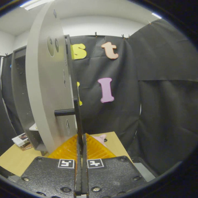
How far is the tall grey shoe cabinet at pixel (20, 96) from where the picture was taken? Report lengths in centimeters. Maybe 39.6 centimeters.
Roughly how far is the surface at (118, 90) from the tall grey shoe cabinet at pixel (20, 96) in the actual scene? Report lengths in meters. Estimated: 0.956 meters.
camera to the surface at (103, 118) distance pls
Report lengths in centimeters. I'd estimate 105.0 centimeters.
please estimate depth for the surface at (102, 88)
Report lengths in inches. The camera is 38.4 inches from the surface at (102, 88).
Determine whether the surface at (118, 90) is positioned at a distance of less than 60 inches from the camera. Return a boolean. true
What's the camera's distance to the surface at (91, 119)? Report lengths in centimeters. Depth: 102.8 centimeters.
